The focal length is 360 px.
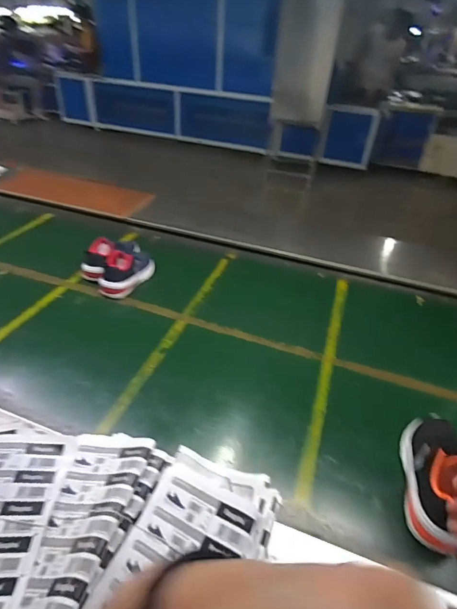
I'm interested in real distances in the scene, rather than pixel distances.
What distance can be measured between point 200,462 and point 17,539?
0.247 meters

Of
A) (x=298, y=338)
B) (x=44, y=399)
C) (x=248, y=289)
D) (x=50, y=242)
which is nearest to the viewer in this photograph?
(x=44, y=399)

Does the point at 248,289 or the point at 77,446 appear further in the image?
the point at 248,289

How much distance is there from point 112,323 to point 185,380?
0.866 feet

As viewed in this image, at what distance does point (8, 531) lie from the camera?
0.472m

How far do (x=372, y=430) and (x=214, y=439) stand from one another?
11.25 inches

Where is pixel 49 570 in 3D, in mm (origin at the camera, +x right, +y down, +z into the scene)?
(-210, 312, 435)

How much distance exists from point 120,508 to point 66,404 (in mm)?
296

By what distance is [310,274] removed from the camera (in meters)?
1.093

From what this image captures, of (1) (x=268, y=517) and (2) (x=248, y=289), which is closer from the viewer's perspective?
(1) (x=268, y=517)

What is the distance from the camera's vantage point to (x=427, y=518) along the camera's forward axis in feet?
1.711

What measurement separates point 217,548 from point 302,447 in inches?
9.57

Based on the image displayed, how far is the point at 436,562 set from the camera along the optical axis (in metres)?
0.532

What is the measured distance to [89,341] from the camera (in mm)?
844

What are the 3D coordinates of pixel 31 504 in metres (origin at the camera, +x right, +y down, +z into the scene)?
(-0.267, 0.272, 0.501)

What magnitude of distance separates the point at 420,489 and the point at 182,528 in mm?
362

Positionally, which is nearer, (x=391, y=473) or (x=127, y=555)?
(x=127, y=555)

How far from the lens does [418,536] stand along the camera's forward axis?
547 mm

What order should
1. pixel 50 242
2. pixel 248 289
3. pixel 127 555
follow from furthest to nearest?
1. pixel 50 242
2. pixel 248 289
3. pixel 127 555

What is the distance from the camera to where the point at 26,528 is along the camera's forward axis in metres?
0.477

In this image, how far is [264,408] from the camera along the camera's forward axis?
70.0 cm

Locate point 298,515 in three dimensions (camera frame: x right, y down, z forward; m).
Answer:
(0.105, 0.316, 0.554)

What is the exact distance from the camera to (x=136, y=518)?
48.2 cm
